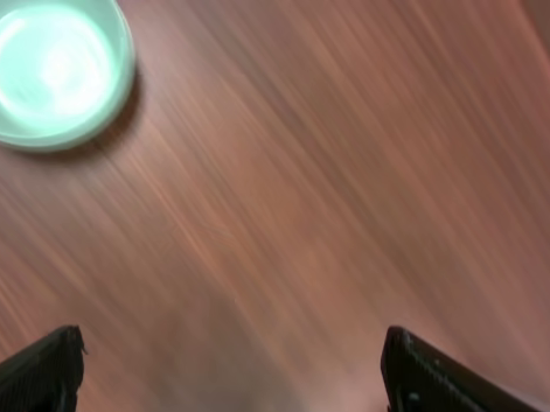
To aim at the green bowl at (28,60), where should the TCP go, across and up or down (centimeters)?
15.0 cm left; 5.1 cm up
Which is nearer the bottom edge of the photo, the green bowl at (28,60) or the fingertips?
the fingertips
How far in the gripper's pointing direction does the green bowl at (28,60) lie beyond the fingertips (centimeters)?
around 22.1 cm
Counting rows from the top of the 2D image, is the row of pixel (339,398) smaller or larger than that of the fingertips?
larger
